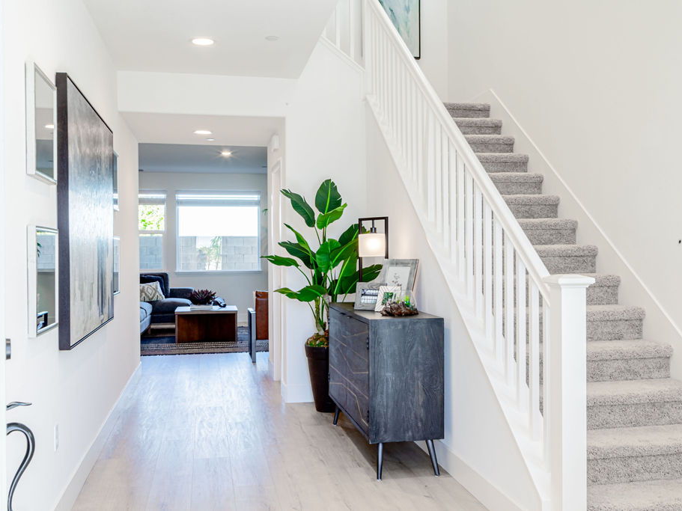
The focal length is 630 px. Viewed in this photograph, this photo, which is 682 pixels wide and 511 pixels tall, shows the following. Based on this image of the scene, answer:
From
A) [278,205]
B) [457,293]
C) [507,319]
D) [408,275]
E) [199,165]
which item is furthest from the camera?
[199,165]

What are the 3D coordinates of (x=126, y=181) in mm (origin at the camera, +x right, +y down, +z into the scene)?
(-1826, -630, 5416)

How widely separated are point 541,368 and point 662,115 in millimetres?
1503

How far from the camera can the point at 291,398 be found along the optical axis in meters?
5.30

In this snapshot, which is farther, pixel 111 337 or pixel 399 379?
pixel 111 337

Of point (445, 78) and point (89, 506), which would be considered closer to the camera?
point (89, 506)

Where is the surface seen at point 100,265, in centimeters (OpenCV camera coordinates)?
(-138, 6, 366)

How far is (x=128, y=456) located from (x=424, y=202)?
7.91ft

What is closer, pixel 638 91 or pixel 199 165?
pixel 638 91

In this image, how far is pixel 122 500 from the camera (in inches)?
126

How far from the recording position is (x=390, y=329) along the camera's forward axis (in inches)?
136

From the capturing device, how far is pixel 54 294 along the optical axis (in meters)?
2.77

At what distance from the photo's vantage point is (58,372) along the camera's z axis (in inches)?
114

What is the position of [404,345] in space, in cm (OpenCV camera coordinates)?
(35, 49, 346)

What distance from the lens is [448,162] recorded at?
12.9 ft

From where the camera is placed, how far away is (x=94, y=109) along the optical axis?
373 centimetres

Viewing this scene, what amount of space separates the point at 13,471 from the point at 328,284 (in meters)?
3.01

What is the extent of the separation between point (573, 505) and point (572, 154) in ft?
8.48

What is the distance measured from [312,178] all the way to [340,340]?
1.63 m

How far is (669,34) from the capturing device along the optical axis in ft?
10.8

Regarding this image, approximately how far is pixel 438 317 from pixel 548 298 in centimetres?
105

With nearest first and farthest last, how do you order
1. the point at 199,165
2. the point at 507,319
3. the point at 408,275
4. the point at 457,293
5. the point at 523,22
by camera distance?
1. the point at 507,319
2. the point at 457,293
3. the point at 408,275
4. the point at 523,22
5. the point at 199,165

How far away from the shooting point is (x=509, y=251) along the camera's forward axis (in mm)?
2855
